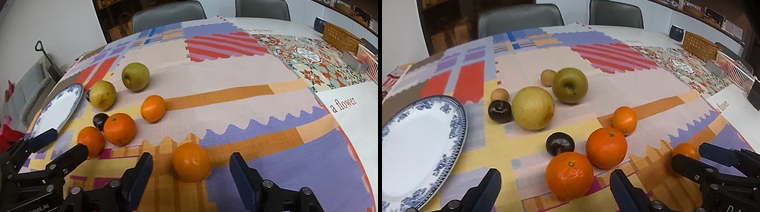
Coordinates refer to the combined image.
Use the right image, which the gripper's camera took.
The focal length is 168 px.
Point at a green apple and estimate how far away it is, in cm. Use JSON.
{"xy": [570, 85], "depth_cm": 20.4}
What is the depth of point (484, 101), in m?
0.24
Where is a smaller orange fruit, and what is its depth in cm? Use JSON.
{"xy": [624, 120], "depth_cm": 17.4}
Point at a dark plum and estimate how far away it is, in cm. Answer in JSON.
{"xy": [560, 143], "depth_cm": 15.4}
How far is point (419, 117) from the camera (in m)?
0.21
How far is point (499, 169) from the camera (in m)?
0.16
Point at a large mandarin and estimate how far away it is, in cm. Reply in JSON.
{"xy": [570, 175], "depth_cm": 12.2}
